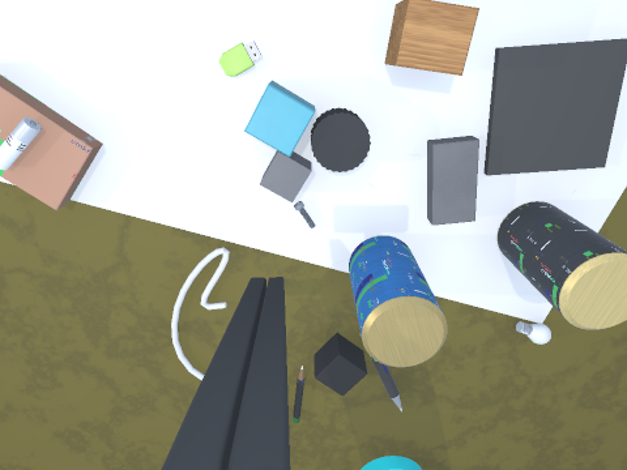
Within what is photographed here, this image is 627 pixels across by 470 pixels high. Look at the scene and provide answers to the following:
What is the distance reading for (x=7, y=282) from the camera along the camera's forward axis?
44.0 centimetres

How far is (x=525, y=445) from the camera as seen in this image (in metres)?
0.545

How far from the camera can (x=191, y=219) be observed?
1.356ft

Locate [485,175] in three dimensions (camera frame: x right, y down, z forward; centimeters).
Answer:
(16.1, -5.6, 39.9)

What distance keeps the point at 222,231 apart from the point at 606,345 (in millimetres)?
447

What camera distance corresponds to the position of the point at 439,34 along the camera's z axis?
303 millimetres

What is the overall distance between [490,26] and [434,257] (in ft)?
0.700

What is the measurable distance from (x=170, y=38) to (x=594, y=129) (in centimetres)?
37.4

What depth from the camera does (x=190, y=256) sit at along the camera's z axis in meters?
0.431

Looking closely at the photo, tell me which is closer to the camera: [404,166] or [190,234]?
[404,166]

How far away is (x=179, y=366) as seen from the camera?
0.486 m

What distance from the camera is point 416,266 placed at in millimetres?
372

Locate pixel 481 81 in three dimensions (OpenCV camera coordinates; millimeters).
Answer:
(145, -133, 366)

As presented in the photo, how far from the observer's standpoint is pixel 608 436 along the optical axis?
0.540 meters

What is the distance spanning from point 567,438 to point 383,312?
407 mm

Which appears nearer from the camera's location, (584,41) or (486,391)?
(584,41)

